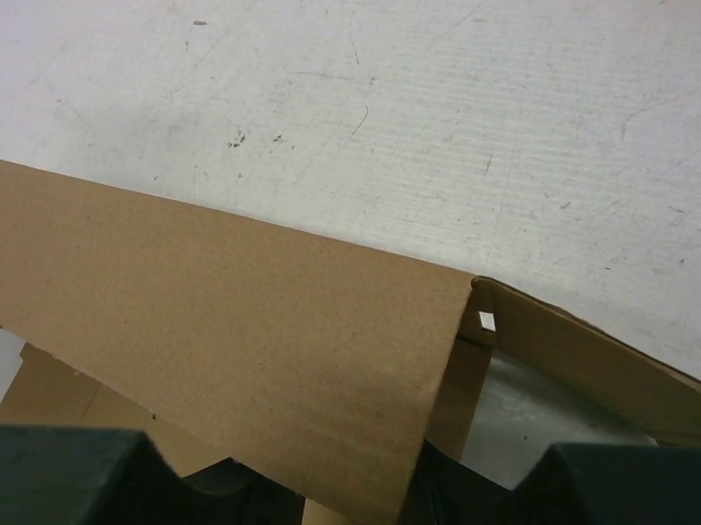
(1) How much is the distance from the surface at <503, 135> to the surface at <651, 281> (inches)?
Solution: ~3.2 in
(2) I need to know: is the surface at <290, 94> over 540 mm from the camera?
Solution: no
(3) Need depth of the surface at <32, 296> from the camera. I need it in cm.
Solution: ~12.2 cm
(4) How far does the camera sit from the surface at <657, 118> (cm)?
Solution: ~16.3 cm
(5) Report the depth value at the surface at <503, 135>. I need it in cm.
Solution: ~18.3 cm
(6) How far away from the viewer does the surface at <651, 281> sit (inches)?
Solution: ~5.7 in
